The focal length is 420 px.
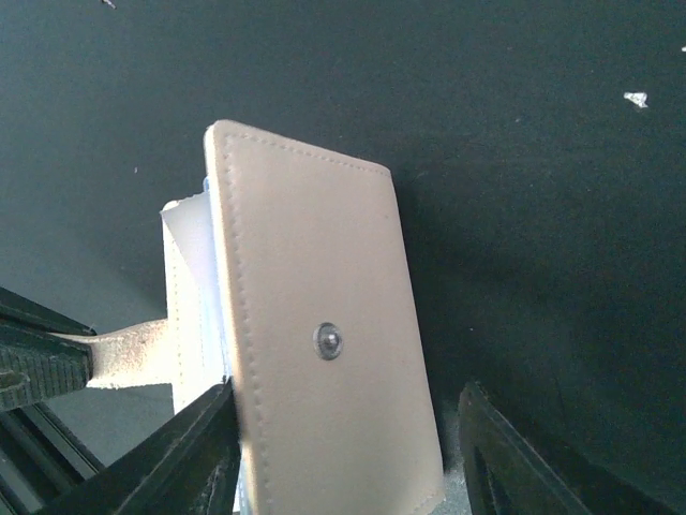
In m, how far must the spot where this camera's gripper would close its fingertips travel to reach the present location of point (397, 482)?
0.033

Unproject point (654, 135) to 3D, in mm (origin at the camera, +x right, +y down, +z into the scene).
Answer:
(93, -36, 122)

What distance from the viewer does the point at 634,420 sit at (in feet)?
0.387

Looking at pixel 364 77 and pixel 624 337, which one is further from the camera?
pixel 364 77

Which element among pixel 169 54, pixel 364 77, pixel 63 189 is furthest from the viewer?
pixel 63 189

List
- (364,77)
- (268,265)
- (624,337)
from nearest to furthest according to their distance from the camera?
(268,265)
(624,337)
(364,77)

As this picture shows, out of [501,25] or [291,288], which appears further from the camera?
[501,25]

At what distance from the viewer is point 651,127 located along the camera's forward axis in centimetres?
12.2

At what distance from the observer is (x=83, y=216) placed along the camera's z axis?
0.228 m

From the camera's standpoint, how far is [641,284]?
0.120 metres

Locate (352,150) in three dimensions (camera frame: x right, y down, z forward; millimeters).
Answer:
(5, -42, 163)

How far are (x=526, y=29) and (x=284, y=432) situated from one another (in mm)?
145

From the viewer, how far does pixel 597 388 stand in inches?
4.81

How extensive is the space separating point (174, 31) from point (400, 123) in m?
0.136

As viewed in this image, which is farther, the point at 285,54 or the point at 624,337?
the point at 285,54

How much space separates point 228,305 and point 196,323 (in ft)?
0.173

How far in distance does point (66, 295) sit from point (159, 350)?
0.425ft

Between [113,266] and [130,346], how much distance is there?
0.097 meters

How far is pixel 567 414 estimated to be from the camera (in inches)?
4.91

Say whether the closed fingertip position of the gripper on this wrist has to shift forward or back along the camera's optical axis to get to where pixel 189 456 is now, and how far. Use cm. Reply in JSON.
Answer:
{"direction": "back", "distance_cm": 3.0}

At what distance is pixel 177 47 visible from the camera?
20.8 cm

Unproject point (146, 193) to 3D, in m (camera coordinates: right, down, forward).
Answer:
(-0.096, -0.033, 0.209)

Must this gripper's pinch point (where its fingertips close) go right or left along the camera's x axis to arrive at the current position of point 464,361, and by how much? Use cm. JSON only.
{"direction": "right", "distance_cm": 3.9}

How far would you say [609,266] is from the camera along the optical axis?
0.405 ft

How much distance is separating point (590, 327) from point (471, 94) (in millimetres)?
85

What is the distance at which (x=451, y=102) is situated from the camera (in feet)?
0.484

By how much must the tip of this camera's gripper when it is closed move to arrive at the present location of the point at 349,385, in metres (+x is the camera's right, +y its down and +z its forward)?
(0.000, -0.002, 0.009)
